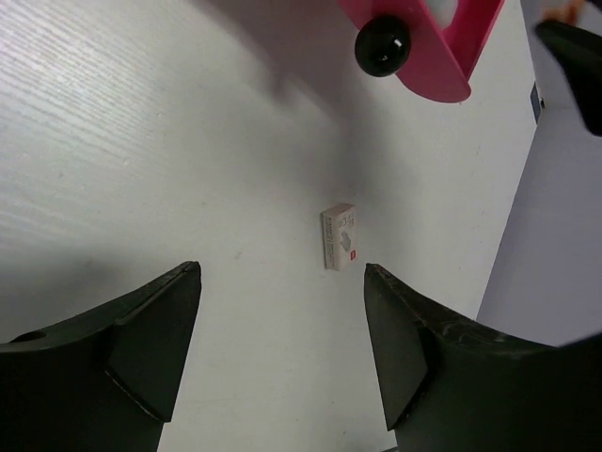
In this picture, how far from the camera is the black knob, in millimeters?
191
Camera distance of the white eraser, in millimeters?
317
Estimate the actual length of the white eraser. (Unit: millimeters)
58
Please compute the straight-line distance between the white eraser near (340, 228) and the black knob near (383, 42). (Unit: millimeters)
159
